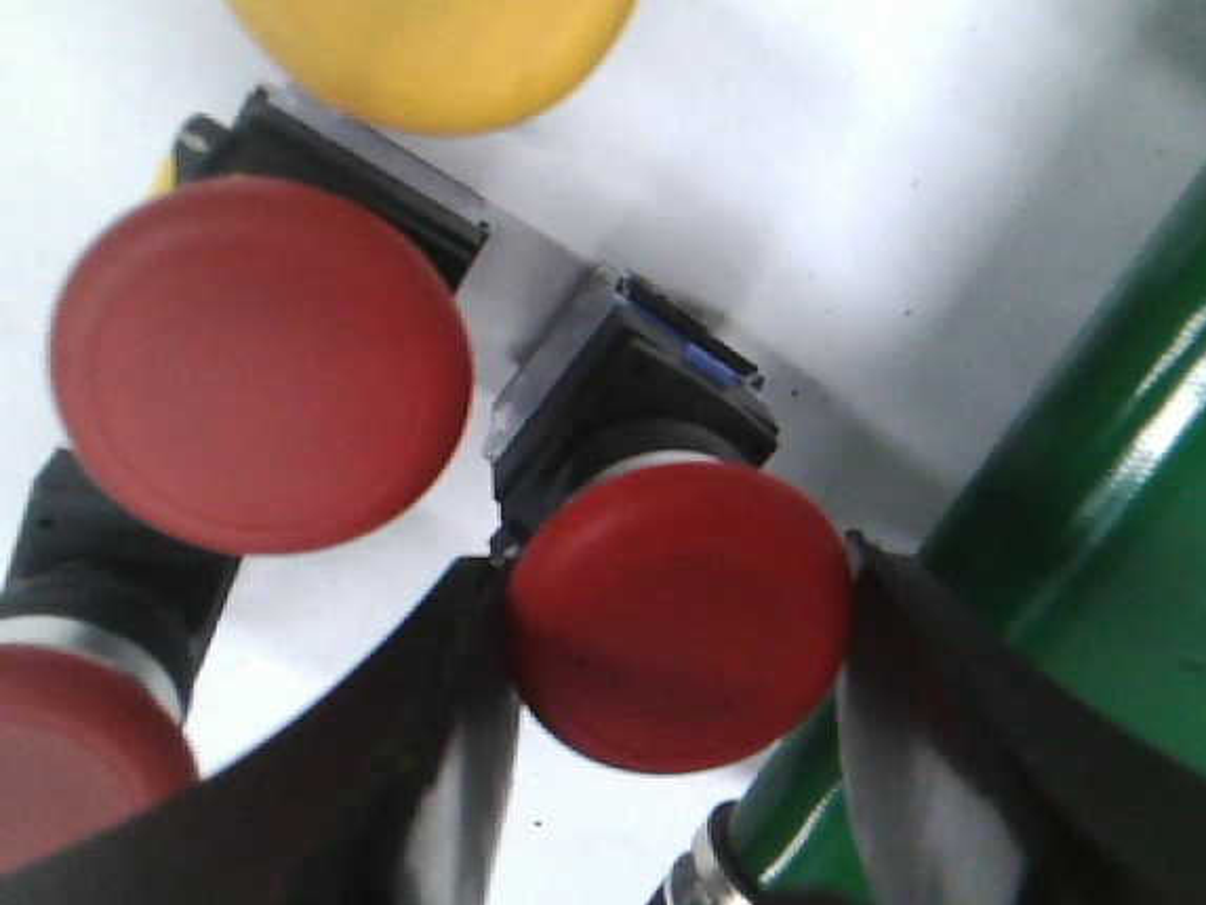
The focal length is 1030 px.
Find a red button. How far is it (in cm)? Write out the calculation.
Pixel: (680, 598)
Endpoints: (510, 617), (849, 617)
Size in the image = 849 - 510 = 339 px
True size ≈ 3.8 cm
Depth = focal length · true size / size in the image = 1030 · 3.8 / 339 = 11.5 cm
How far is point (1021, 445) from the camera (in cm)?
13.6
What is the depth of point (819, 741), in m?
0.145
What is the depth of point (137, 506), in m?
0.100
